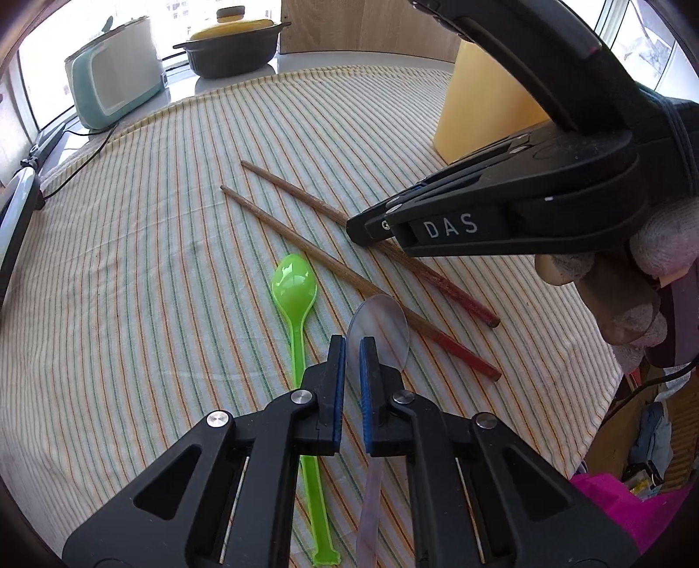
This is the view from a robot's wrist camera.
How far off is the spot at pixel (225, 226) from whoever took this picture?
163 mm

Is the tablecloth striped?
Yes, the tablecloth has stripes.

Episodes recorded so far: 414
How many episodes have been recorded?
414 episodes

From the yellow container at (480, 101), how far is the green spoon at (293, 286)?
192 mm

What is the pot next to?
The dark pot is next to the toaster.

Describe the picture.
A gripper reaches toward spoons and chopsticks on a striped cloth, with a gloved hand holding a black device marked DAS, and a toaster and a pot in the background.

